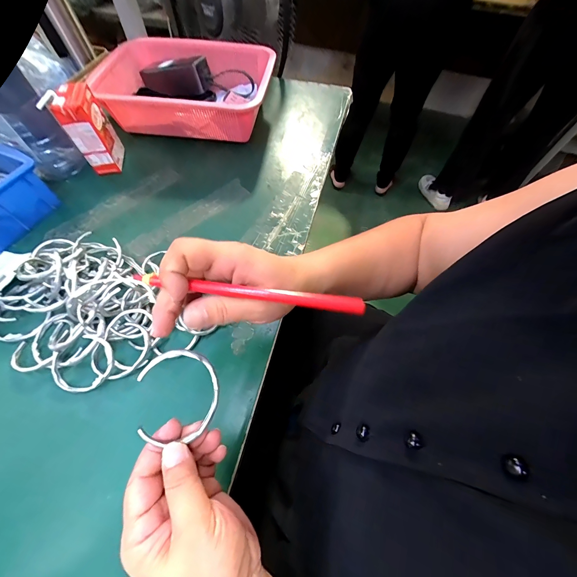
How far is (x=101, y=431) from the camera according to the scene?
0.911ft

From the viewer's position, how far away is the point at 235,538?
170mm

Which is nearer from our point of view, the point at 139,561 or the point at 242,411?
the point at 139,561

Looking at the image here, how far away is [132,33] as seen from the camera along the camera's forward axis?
53.0 centimetres

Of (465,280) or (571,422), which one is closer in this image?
(571,422)

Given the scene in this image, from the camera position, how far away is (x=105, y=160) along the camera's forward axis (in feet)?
1.436

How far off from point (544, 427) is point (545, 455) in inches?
0.51

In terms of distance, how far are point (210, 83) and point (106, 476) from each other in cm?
62.5

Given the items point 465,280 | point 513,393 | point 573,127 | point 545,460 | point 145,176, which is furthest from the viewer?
point 573,127

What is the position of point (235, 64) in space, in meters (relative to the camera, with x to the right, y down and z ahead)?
(-0.103, -0.437, 0.532)

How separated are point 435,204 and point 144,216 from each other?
1409mm

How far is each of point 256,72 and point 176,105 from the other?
7.57 inches

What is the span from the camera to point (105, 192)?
0.440 metres

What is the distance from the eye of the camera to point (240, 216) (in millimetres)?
422

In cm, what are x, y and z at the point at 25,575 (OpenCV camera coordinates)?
(-22.1, 24.1, 22.9)

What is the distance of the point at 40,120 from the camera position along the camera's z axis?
0.409m

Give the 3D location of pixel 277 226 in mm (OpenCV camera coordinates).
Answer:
(-16, -93, 410)

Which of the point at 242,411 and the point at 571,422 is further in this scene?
the point at 242,411

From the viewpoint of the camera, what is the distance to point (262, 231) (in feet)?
1.332

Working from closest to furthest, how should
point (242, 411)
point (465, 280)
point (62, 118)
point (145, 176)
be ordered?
point (465, 280) → point (242, 411) → point (62, 118) → point (145, 176)

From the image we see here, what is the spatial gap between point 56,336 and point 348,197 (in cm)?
135.5

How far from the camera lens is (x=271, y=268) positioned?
0.678 feet

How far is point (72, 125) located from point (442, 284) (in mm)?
521
